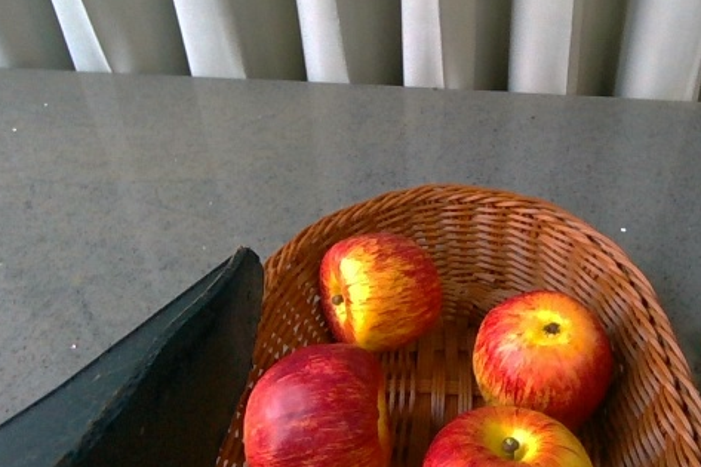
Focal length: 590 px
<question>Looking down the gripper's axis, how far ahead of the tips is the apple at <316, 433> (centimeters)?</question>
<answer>6.9 centimeters</answer>
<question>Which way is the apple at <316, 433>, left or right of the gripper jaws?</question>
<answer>Left</answer>
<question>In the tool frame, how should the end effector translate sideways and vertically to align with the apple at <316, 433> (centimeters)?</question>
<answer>Left 5.9 centimeters, down 14.7 centimeters</answer>
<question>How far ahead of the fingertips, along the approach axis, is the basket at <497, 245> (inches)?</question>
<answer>9.2 inches</answer>
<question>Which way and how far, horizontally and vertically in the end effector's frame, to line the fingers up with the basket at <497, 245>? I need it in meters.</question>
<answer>Right 0.029 meters, down 0.187 meters</answer>
